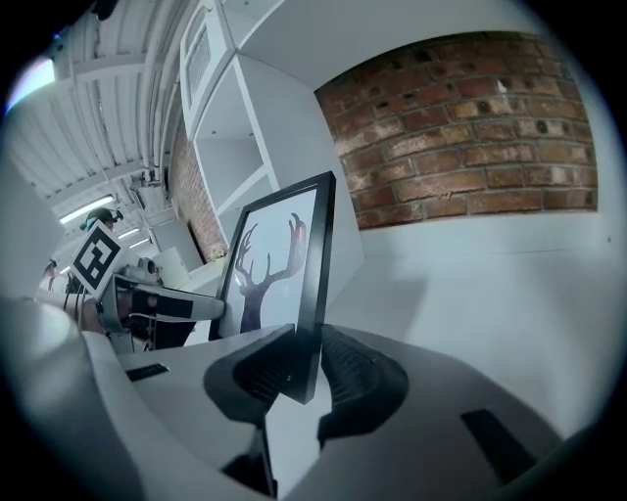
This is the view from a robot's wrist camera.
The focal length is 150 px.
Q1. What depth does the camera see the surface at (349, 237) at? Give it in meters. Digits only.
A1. 0.331

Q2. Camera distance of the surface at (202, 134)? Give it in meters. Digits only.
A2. 0.288

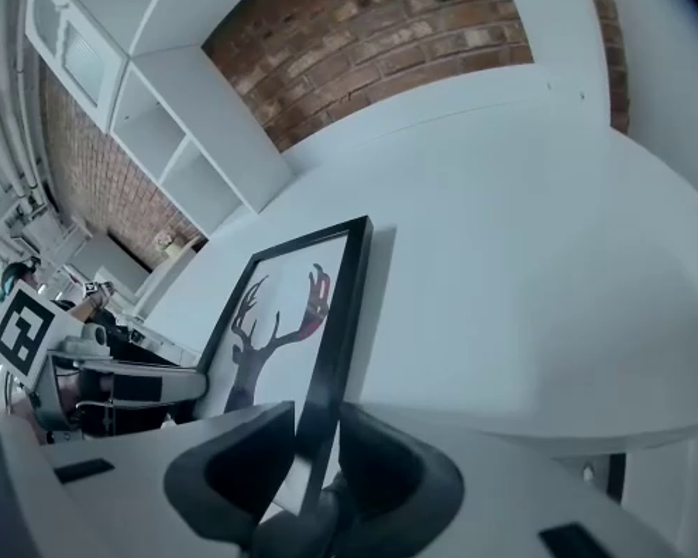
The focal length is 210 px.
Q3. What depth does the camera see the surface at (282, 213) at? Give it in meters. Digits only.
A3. 0.402

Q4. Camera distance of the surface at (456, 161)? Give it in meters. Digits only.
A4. 0.242

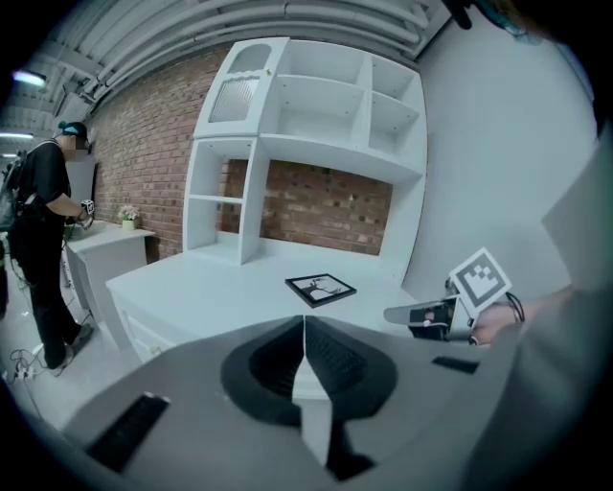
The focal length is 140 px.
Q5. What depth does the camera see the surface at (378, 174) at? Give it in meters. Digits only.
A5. 0.636

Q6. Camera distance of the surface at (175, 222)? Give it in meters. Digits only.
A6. 0.809

